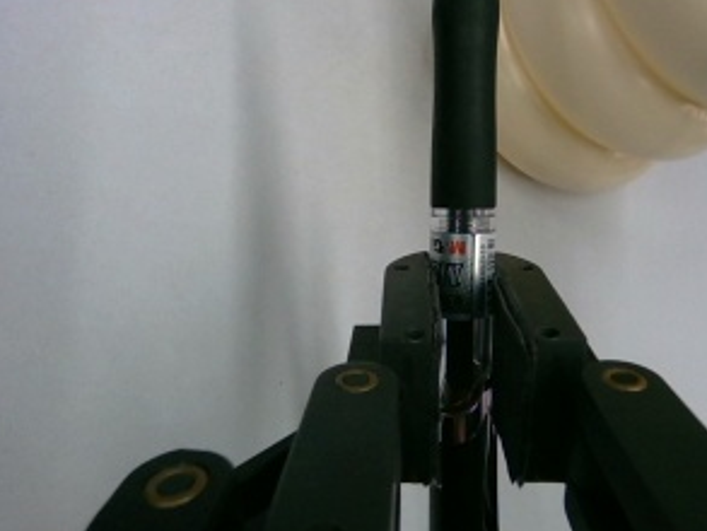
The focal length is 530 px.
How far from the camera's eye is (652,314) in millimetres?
208

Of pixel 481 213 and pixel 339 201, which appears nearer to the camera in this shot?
pixel 481 213

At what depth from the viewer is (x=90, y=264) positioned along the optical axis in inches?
5.35

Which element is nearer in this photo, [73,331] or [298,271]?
[73,331]

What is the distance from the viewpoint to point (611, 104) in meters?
0.140

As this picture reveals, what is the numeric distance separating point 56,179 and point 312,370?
80 millimetres

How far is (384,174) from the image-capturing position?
17.2 cm

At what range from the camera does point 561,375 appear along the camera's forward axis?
69mm

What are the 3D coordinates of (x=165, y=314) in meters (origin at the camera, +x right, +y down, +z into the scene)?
(-0.047, 0.013, 0.140)

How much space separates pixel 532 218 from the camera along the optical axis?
192 millimetres

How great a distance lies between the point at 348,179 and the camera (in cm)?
16.7

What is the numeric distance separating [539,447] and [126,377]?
0.333 feet

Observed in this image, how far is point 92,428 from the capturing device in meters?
0.129

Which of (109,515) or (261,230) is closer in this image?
(109,515)

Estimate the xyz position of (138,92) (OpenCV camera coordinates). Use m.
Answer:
(-0.057, -0.047, 0.148)

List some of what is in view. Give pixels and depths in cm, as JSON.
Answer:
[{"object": "black pen", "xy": [464, 119], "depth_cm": 7.2}]

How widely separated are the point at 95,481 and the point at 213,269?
5.6 cm
